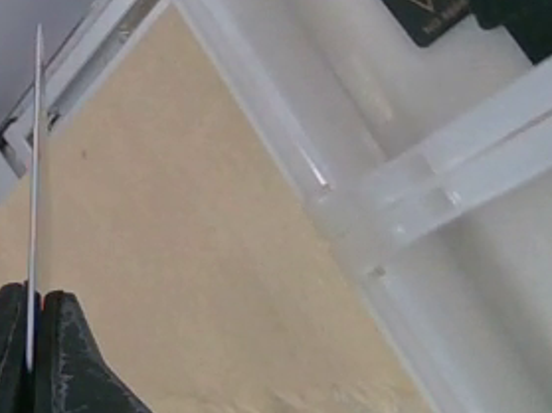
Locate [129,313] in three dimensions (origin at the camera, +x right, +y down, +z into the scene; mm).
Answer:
(-66, 48, 382)

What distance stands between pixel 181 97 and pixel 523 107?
0.165 m

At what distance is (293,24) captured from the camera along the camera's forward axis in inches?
12.03

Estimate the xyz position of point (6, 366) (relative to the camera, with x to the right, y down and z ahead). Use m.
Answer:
(-0.033, 0.020, 0.101)

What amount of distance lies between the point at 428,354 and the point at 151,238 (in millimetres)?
138

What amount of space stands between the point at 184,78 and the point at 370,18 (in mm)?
83

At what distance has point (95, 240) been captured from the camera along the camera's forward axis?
382mm

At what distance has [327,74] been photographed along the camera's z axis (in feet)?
1.006

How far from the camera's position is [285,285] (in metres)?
0.345

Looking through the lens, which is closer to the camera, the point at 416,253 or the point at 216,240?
the point at 416,253

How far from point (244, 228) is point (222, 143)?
0.035 metres

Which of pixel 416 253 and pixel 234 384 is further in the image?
pixel 234 384

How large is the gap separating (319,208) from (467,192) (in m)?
0.066

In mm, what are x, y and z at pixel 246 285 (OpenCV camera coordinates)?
(-13, 32, 353)

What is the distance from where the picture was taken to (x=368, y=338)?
1.093 feet

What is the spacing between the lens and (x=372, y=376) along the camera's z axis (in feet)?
1.102

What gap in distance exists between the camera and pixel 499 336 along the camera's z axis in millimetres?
302

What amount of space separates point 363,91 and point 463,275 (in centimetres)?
7.1

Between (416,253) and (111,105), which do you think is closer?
(416,253)

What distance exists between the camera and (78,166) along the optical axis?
379 mm

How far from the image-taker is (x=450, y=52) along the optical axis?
0.296 m
